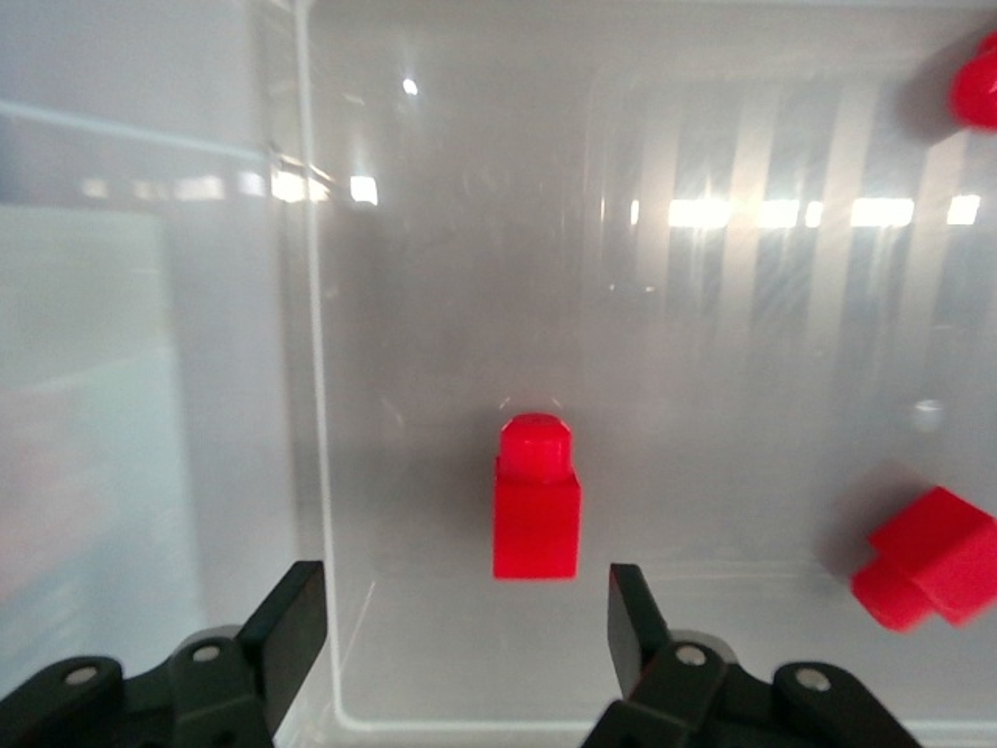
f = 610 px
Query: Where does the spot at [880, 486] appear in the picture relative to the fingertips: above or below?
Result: Above.
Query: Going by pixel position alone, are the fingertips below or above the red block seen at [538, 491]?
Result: Below.
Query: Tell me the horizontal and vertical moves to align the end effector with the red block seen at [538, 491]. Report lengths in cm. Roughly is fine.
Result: Right: 2 centimetres and up: 2 centimetres.
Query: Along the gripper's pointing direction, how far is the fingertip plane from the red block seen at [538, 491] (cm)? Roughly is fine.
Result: 5 centimetres.
